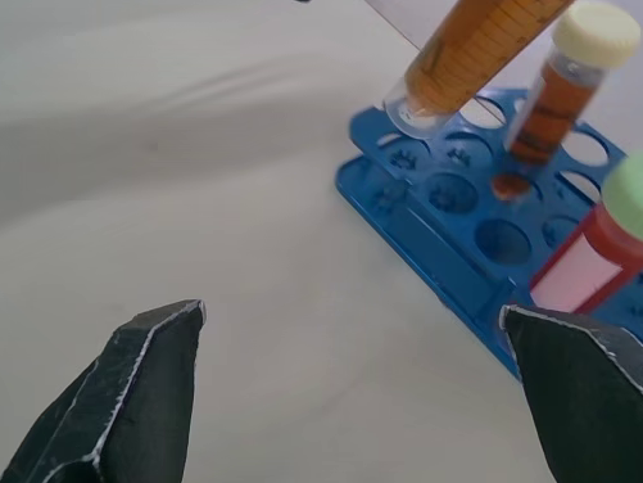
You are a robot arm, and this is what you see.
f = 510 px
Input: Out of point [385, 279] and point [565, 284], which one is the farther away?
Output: point [385, 279]
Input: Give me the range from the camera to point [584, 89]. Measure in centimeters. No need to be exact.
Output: 23
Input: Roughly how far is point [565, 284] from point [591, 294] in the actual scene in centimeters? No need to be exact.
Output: 1
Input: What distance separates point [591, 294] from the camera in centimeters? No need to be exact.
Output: 20
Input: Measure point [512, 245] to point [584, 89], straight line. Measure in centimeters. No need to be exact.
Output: 8
